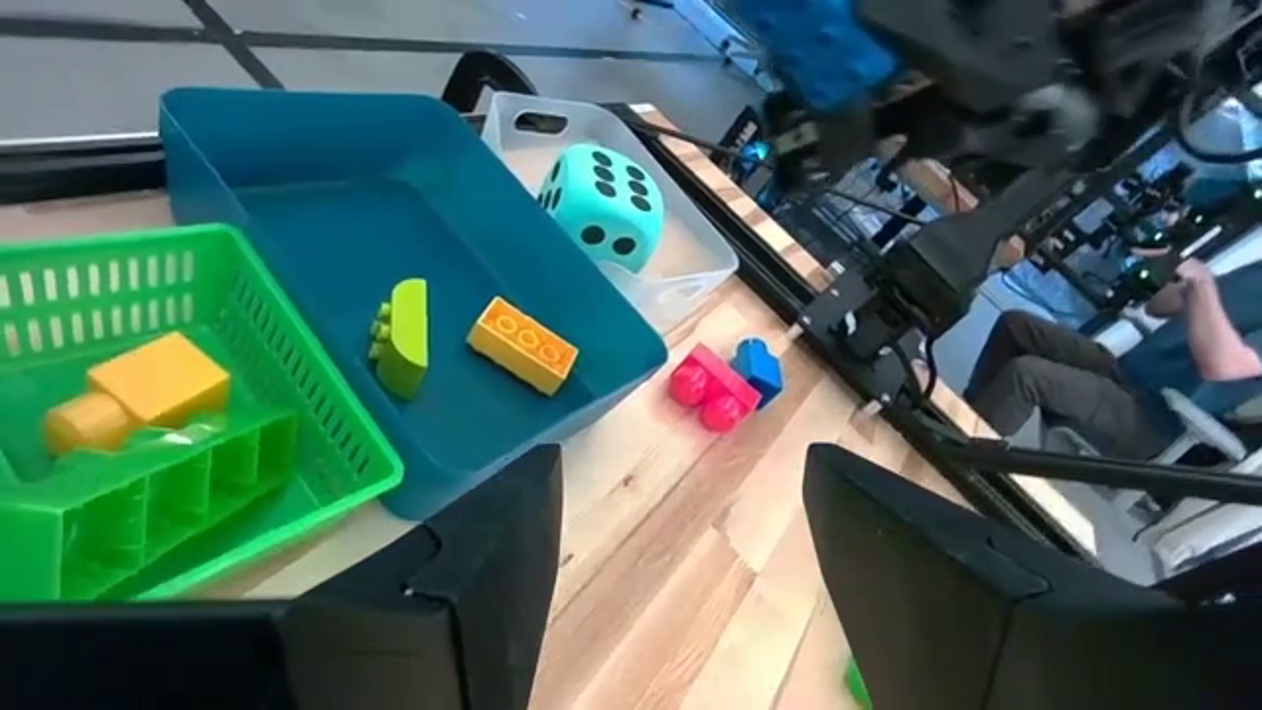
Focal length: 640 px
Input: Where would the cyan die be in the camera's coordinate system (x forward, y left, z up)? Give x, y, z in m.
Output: (0.444, 0.024, 0.110)
